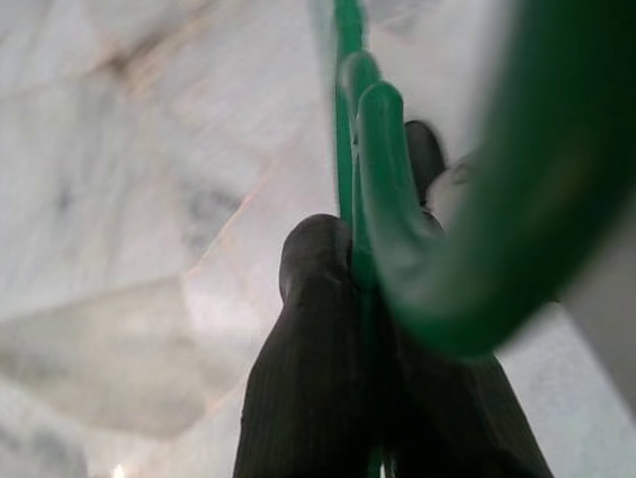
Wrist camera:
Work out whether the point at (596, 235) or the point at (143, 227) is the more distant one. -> The point at (143, 227).
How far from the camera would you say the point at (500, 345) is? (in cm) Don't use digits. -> Eight centimetres.
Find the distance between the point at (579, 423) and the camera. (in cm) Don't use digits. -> Sixty-four centimetres.
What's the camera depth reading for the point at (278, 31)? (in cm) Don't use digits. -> Sixty-one centimetres.
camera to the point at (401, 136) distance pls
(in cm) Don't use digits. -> Nine centimetres.
